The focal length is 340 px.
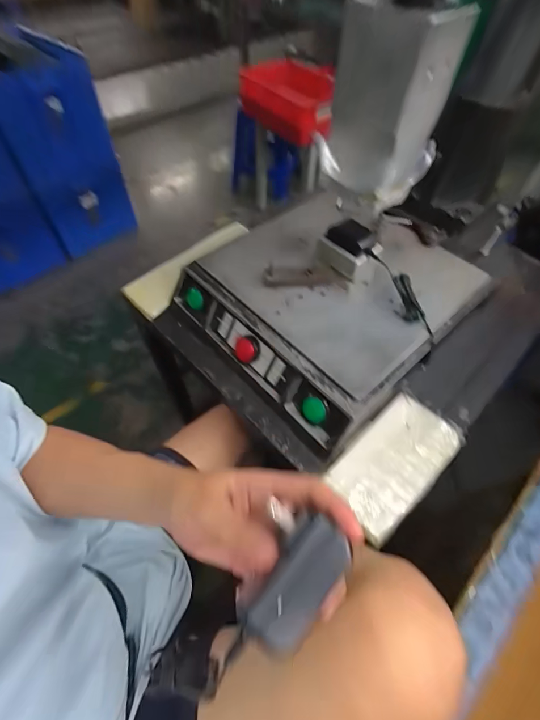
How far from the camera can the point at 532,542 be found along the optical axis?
1.131 ft

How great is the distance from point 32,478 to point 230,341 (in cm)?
31.5

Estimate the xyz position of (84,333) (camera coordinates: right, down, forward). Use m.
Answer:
(-0.764, -0.111, 1.402)

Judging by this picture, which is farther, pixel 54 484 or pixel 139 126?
pixel 139 126

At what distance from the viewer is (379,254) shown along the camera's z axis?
20.35 inches

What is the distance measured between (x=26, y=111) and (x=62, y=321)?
0.77 m

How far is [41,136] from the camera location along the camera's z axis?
1331 mm

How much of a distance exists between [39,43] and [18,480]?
1.81 meters

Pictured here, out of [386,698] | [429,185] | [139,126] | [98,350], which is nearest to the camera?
[386,698]

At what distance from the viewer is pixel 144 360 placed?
1338 millimetres

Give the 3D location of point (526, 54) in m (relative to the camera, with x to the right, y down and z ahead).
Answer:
(0.331, -0.394, 0.440)

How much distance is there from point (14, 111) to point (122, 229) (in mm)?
580

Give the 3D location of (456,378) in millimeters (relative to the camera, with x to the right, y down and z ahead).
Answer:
(298, 29, 543)

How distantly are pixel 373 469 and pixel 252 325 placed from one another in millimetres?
267

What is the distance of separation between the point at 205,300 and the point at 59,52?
1507 mm

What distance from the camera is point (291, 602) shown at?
17.5 cm

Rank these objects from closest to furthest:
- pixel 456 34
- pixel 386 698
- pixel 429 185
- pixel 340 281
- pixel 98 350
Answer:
pixel 386 698, pixel 456 34, pixel 340 281, pixel 429 185, pixel 98 350

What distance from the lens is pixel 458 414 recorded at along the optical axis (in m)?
0.53

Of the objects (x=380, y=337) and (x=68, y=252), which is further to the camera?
(x=68, y=252)

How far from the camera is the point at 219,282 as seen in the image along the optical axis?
0.56 metres

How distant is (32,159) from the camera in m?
1.34

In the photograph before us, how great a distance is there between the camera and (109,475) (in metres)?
0.31

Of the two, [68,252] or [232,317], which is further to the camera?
[68,252]
